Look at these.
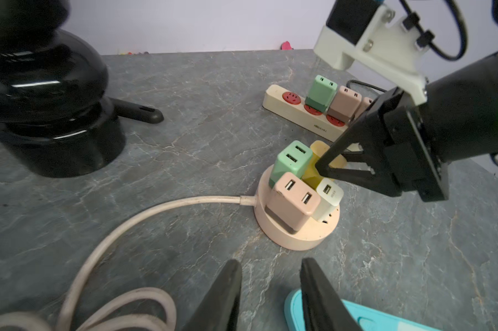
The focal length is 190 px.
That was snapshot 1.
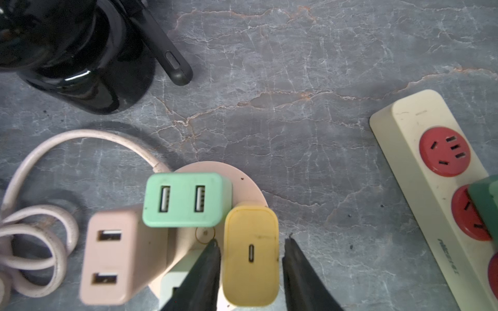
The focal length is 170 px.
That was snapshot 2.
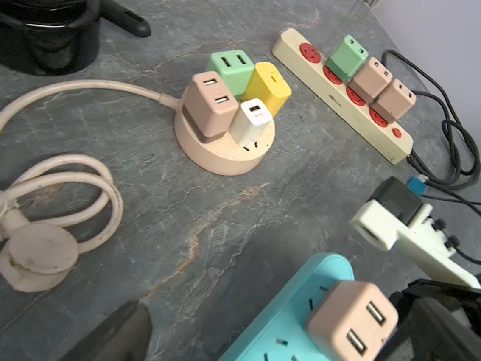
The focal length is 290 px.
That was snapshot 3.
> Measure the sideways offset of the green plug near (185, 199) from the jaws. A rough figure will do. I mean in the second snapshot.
Left: 3 centimeters
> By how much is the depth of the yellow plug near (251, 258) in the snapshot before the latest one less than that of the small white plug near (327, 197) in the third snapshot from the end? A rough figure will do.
10 centimeters
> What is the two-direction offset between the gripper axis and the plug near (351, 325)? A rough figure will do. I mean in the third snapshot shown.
Right: 4 centimeters; down: 5 centimeters
